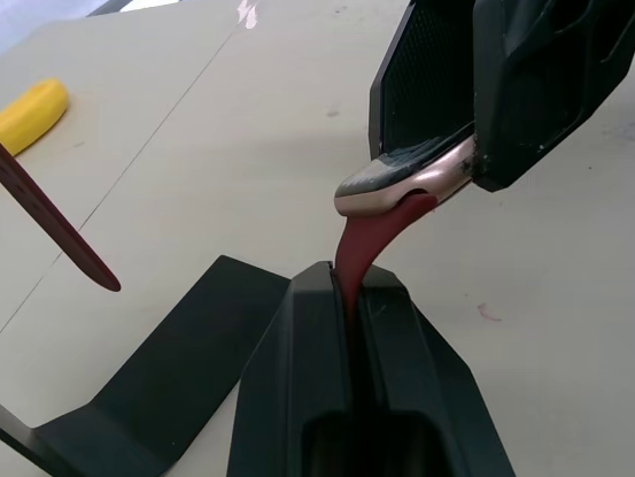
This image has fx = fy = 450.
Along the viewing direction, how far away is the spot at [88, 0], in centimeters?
About 85.5cm.

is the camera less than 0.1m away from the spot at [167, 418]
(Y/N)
N.

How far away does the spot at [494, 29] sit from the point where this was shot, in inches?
About 2.7in.

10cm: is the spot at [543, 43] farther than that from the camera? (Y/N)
N.

